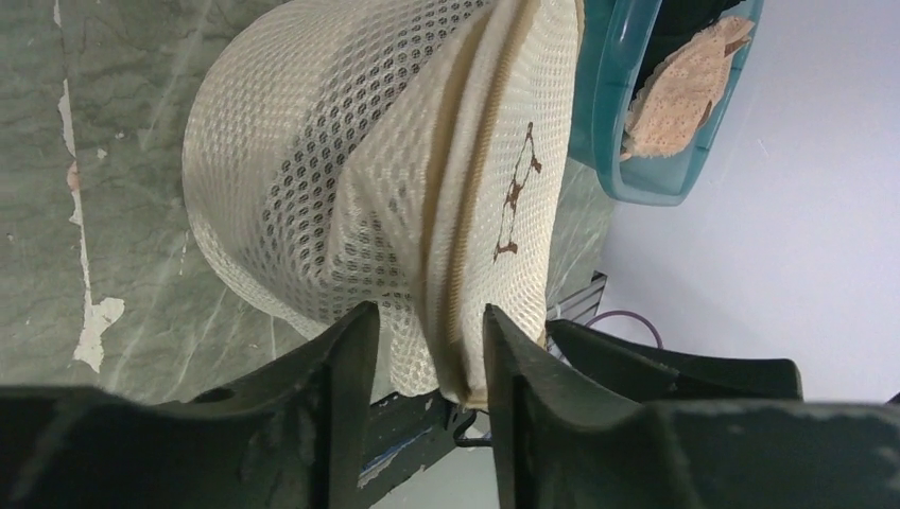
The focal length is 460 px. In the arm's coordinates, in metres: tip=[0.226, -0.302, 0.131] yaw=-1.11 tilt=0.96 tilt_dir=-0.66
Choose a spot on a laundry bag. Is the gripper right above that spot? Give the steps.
Laundry bag: at (376, 137)
Where the gripper would land: (430, 311)
Offset right in the picture ≈ -0.001 m
Offset up in the picture ≈ 0.053 m
Picture right, in the arm's axes = (cos(yaw), sin(yaw)) = (cos(-1.11), sin(-1.11)) = (0.445, -0.896)
Picture up, in the arm's axes = (-sin(yaw), cos(yaw)) = (0.896, 0.445)
Move = offset right · picture right + offset up · picture up = -0.001 · (0.445, -0.896) + 0.053 · (0.896, 0.445) = (0.047, 0.024) m
New position = tip + move = (0.226, -0.302) + (0.047, 0.024) = (0.273, -0.278) m
Distance to move = √(0.047² + 0.024²) = 0.053 m
Lined up (within 0.02 m)? 0.053 ≥ 0.02, so no
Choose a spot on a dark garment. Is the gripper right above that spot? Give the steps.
Dark garment: at (679, 29)
Where the gripper would land: (430, 311)
Offset right in the picture ≈ 0.406 m
Offset up in the picture ≈ 0.064 m
Picture right, in the arm's axes = (cos(yaw), sin(yaw)) = (cos(-1.11), sin(-1.11)) = (0.445, -0.896)
Picture up, in the arm's axes = (-sin(yaw), cos(yaw)) = (0.896, 0.445)
Move = offset right · picture right + offset up · picture up = 0.406 · (0.445, -0.896) + 0.064 · (0.896, 0.445) = (0.238, -0.335) m
New position = tip + move = (0.226, -0.302) + (0.238, -0.335) = (0.464, -0.637) m
Distance to move = √(0.238² + (-0.335)²) = 0.411 m
Lined up (within 0.02 m)? 0.411 ≥ 0.02, so no
